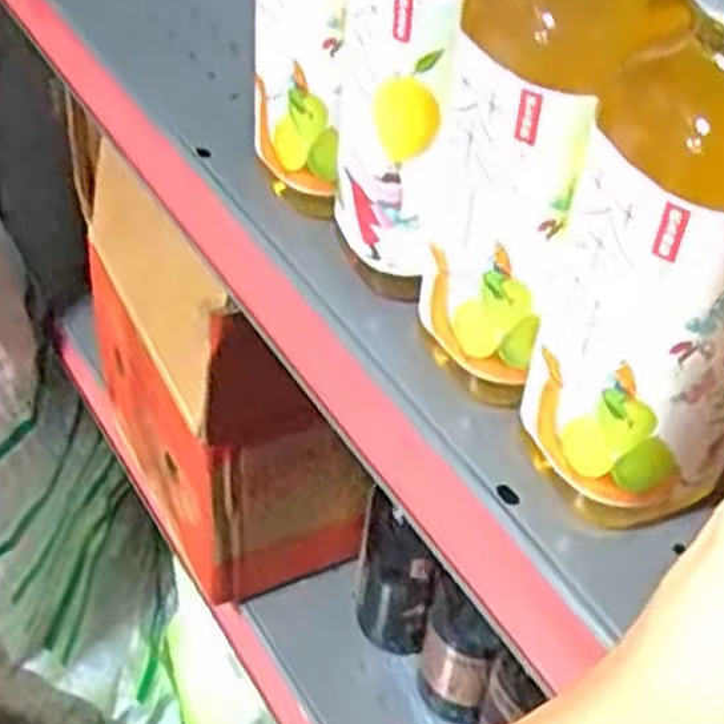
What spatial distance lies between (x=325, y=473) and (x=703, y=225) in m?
0.395

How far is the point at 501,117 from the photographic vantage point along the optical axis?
0.310m

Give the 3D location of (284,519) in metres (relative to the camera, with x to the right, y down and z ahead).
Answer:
(-0.049, 0.100, 0.663)

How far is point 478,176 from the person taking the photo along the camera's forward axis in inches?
12.88

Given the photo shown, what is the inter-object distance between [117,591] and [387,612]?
520 millimetres

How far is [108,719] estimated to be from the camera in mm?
947

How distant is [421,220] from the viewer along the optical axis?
15.28 inches

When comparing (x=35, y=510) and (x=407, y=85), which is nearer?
(x=407, y=85)

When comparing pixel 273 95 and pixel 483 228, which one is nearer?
pixel 483 228

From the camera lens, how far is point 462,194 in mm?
348

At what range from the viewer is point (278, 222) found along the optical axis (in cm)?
48.0

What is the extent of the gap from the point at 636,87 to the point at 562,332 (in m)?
0.079

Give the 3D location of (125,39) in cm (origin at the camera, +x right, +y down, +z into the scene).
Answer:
(-16.9, -23.1, 77.2)

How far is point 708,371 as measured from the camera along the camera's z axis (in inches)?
11.49

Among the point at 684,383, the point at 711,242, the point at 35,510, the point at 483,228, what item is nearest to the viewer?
the point at 711,242

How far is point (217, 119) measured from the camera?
55.1 cm

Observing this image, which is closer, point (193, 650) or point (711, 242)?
point (711, 242)

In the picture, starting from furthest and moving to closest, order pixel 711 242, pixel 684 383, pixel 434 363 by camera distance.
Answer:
pixel 434 363 → pixel 684 383 → pixel 711 242

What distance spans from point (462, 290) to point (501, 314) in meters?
0.016

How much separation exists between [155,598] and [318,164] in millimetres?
761

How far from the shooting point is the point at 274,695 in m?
0.698

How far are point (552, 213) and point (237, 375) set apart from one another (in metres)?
0.269

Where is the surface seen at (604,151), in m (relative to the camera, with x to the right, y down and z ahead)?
(0.065, -0.056, 0.279)
